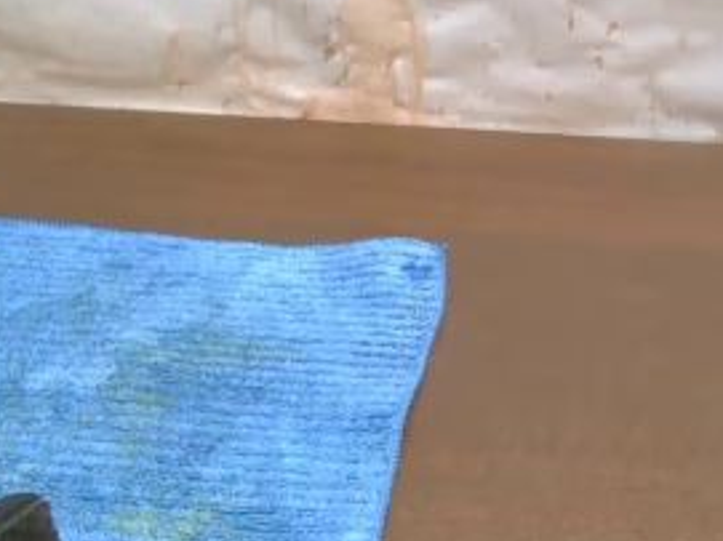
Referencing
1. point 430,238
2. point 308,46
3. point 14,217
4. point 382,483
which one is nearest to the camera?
point 382,483

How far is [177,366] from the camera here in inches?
15.57

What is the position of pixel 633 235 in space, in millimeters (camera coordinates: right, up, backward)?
(157, 20, -484)

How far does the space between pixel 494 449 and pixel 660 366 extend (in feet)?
0.31

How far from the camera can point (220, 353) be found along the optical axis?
40.2 centimetres

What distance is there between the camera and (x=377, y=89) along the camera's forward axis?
2.043 ft

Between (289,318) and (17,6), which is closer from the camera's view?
(289,318)

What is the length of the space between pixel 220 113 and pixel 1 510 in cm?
57.6

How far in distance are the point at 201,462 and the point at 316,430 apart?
0.05 meters

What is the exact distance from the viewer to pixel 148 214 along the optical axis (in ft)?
1.72

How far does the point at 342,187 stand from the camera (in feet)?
1.79

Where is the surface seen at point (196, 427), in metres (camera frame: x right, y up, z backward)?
(-0.065, -0.063, -0.361)

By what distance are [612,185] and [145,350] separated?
0.30 meters

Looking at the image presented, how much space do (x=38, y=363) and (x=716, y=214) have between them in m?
0.38

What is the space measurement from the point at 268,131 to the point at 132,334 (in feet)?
0.80

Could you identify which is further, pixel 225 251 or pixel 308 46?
pixel 308 46

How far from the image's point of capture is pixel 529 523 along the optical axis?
1.033 ft

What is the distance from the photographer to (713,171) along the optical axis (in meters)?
0.55

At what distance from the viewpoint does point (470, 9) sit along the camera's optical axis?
580 millimetres

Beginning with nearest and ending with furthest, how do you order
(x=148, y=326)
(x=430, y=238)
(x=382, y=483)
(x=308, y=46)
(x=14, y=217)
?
(x=382, y=483) → (x=148, y=326) → (x=430, y=238) → (x=14, y=217) → (x=308, y=46)

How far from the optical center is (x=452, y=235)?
491mm

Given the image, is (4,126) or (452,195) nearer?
(452,195)

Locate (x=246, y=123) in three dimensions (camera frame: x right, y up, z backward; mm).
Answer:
(-80, 106, -632)
